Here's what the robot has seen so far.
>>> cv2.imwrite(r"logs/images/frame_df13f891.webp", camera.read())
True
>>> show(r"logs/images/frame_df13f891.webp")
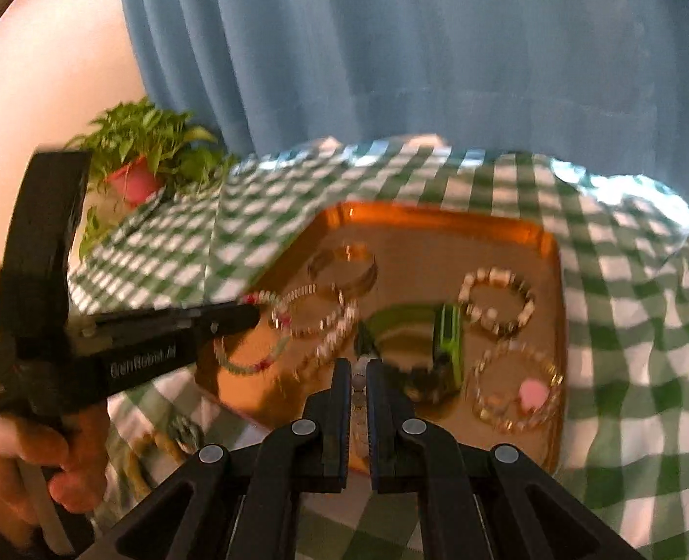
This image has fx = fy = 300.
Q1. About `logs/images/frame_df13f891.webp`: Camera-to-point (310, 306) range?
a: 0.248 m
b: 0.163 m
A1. a

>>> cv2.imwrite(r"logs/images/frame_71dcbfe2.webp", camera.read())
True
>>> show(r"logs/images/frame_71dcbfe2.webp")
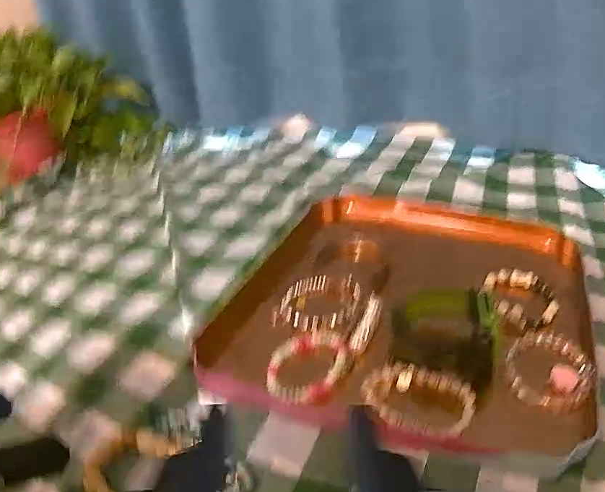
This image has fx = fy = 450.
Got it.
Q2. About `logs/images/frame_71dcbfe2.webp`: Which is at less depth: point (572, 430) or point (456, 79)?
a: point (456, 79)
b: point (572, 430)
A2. b

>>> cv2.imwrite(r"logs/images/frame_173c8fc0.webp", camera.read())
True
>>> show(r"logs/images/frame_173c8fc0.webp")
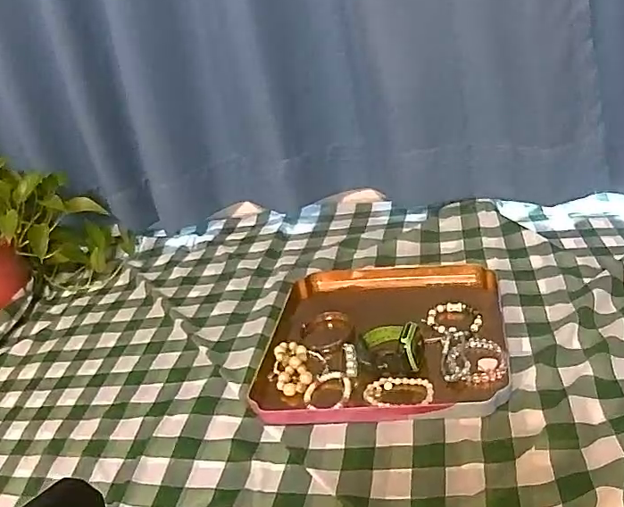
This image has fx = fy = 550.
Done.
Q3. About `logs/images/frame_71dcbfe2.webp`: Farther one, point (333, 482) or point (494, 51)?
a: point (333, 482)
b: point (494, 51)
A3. b

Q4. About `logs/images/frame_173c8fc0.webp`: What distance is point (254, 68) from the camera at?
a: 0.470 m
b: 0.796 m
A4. b

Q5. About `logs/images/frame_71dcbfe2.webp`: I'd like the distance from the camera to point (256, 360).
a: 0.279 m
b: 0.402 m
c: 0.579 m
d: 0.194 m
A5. a

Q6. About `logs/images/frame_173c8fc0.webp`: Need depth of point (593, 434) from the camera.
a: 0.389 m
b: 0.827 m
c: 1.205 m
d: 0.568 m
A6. a

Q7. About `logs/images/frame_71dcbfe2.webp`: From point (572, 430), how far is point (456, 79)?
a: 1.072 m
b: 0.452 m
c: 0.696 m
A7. b

